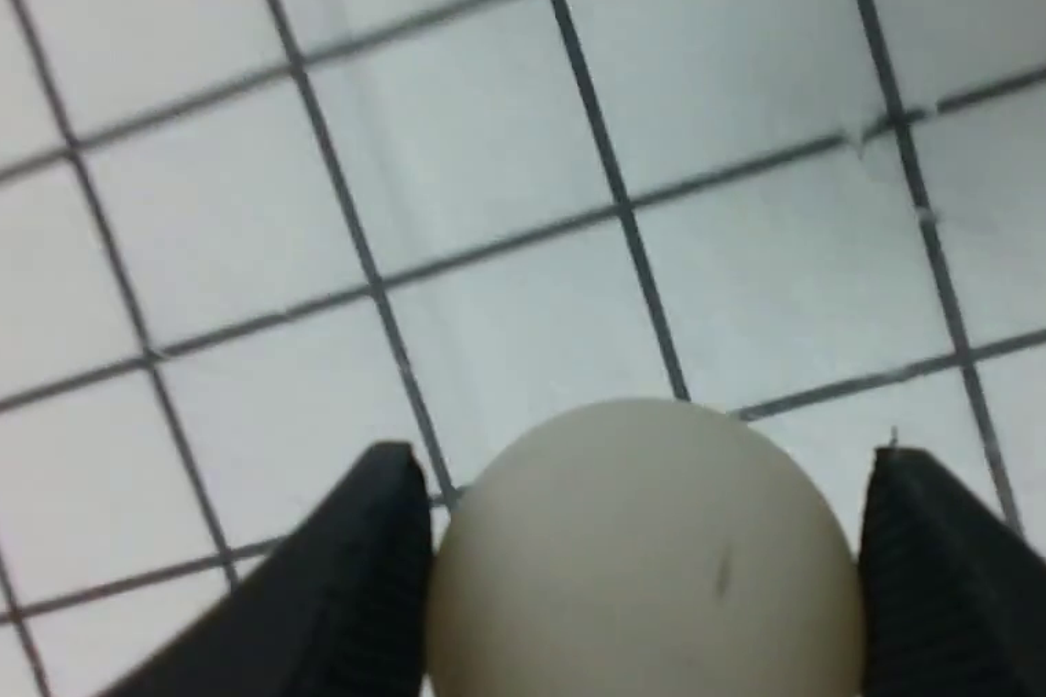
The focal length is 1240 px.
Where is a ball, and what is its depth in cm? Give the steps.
Location: (649, 578)
Endpoints: (439, 555), (851, 555)
Apparent size = 851 − 439 = 412 px
Real size ≈ 3.5 cm
Depth = focal length × real size ÷ apparent size = 1240 × 3.5 ÷ 412 = 10.5 cm
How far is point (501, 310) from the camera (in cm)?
19.8
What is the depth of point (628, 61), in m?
0.19
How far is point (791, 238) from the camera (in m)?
0.19
